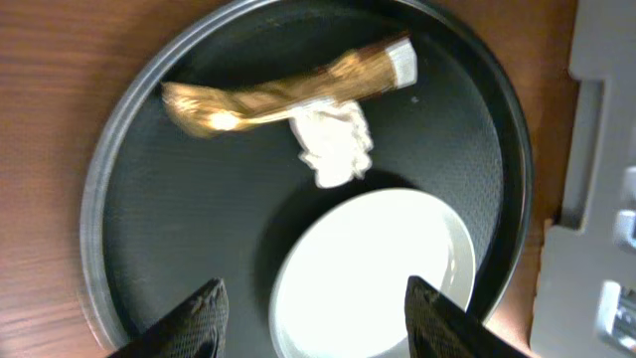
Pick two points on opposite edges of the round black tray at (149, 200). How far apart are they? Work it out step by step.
Actual size ~ 34.8 cm
Edge pixels: (87, 179), (533, 179)
Size in the image = 533 - 87 = 446 px
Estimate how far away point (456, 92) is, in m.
0.267
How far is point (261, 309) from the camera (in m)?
0.252
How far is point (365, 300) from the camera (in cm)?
28.0
